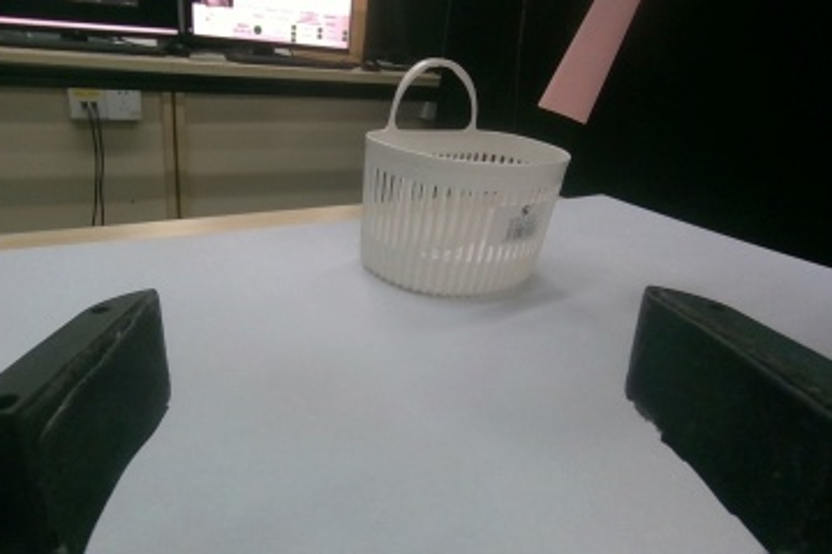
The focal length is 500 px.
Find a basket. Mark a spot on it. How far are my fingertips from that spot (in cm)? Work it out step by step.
Where the fingertips would meet: at (390, 310), depth ≈ 11.4 cm
Basket: at (461, 185), depth ≈ 32.0 cm
Ahead = object depth - fingertip depth = 32.0 - 11.4 = 20.6 cm
Right of the fingertips ≈ 6.3 cm
Down from the fingertips ≈ -6.6 cm
Straight-line distance = √(ahead² + right² + down²) = √(20.6² + 6.3² + (-6.6)²) = 22.5 cm
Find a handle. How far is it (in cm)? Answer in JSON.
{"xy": [433, 63], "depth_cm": 38.4}
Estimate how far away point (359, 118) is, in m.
1.676
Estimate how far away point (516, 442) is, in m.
0.235
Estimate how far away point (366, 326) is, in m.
0.318
